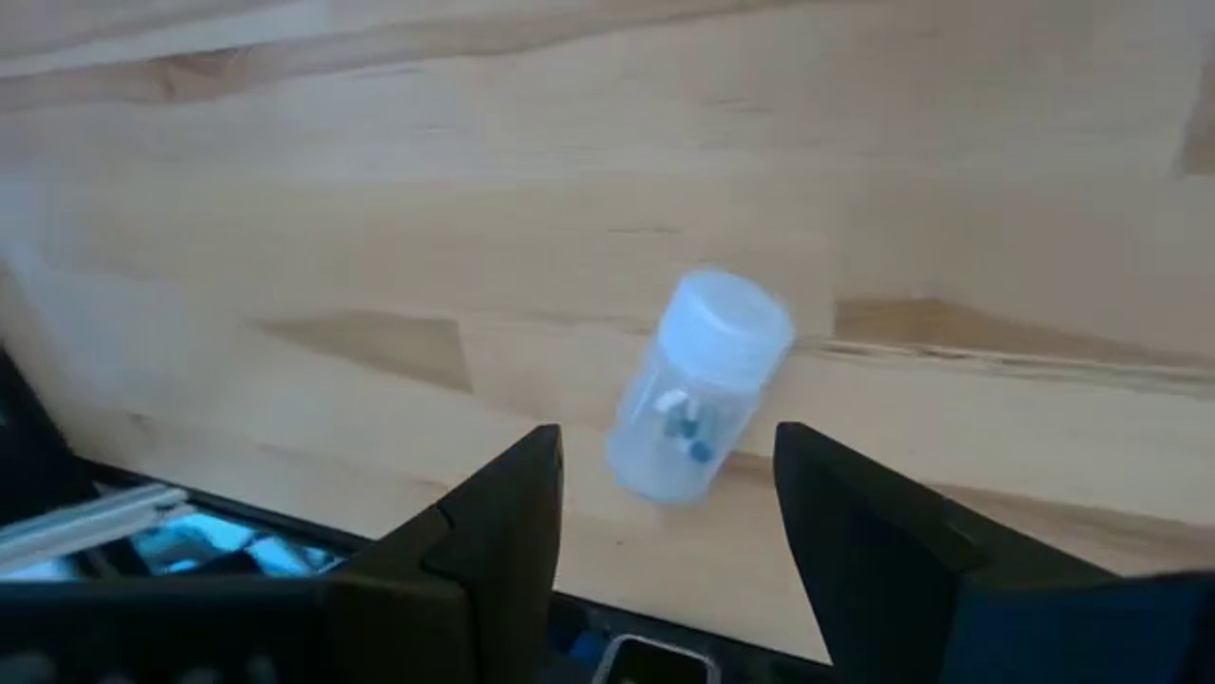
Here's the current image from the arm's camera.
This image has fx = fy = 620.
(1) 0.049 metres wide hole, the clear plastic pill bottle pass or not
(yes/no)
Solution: yes
